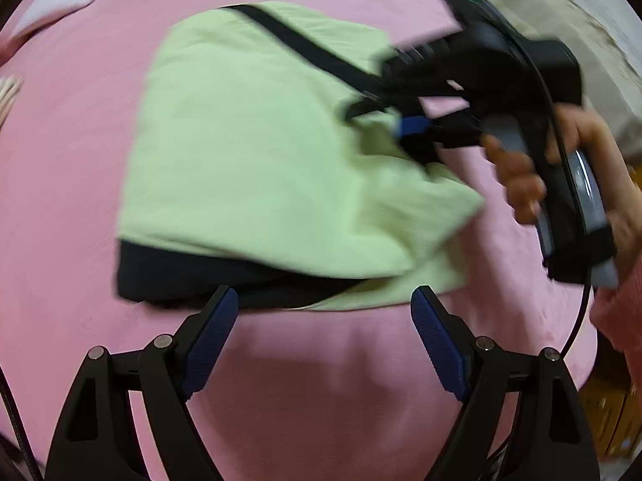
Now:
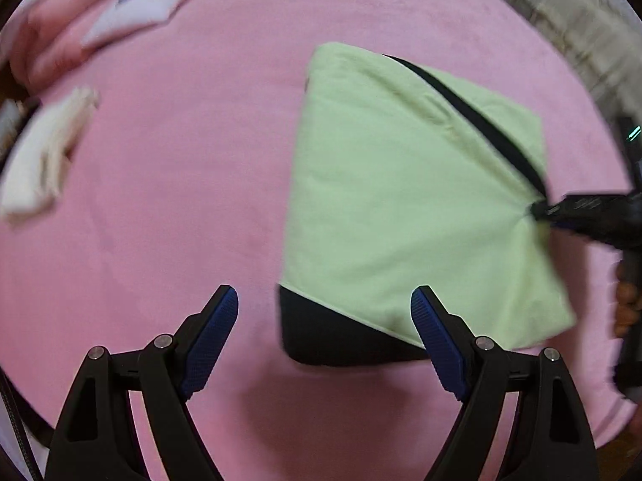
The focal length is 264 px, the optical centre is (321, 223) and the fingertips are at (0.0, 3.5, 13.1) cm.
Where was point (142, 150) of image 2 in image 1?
[46, 129]
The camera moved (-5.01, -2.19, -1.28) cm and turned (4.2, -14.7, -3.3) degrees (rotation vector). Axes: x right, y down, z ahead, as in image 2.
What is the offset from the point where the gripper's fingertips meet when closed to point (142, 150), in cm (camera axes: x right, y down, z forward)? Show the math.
Same point in image 1: (46, 129)
Lens distortion: too large to triangulate
Estimated depth ≈ 24.7 cm
Right of the camera ≈ -20.8 cm
Down from the camera ≈ -8.4 cm
Offset = (right, down, depth) - fingertips = (-20.8, -8.4, 24.7) - (0.0, 3.5, 13.1) = (-20.8, -11.9, 11.6) cm
Would the fingertips close on that exact spot? no
